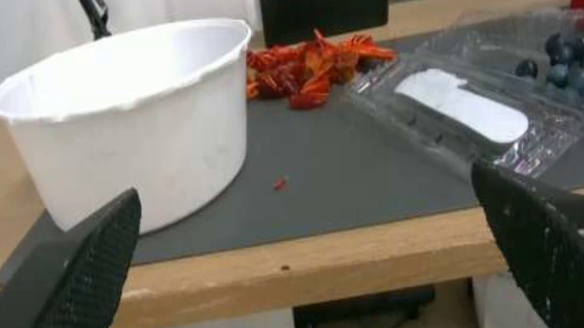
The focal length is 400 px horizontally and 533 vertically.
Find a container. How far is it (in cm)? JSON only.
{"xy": [140, 109], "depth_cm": 27.0}
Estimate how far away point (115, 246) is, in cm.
10.3
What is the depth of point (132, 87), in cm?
45.4
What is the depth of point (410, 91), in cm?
38.0
